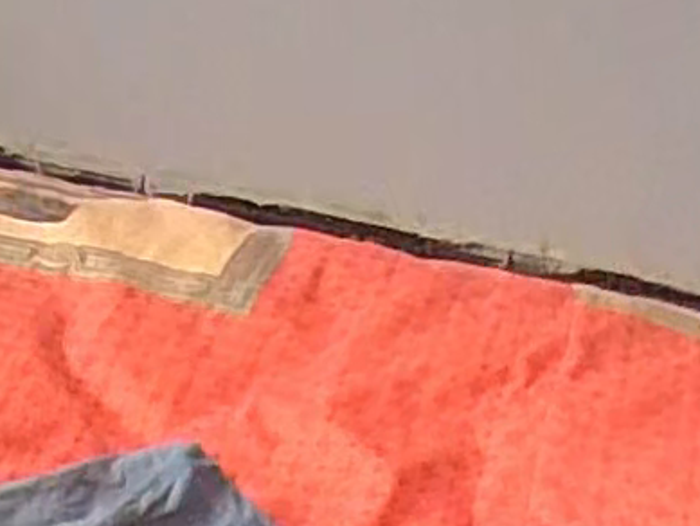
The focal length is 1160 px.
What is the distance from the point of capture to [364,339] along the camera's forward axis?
2.442 ft

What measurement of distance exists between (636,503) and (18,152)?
4.183ft

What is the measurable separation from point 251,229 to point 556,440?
0.28 meters

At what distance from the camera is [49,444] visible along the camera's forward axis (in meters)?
0.67

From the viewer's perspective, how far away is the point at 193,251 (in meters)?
0.81

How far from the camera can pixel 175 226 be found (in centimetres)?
85.1

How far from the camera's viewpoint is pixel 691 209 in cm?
146.1

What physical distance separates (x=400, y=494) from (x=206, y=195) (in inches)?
42.06

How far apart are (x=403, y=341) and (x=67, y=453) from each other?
0.751 ft

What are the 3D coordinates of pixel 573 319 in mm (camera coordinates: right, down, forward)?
(152, 40, 813)

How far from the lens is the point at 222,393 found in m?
0.72

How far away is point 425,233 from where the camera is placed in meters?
1.64

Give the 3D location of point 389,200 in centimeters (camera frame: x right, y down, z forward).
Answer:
(5.1, -8.3, 157.4)

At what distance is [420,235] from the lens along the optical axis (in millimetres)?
1651

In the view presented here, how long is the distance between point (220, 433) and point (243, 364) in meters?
0.07

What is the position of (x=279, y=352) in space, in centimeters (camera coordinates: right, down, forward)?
(-4.6, 5.8, 74.7)

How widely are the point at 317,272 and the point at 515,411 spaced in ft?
0.59

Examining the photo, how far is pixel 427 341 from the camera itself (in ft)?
2.51
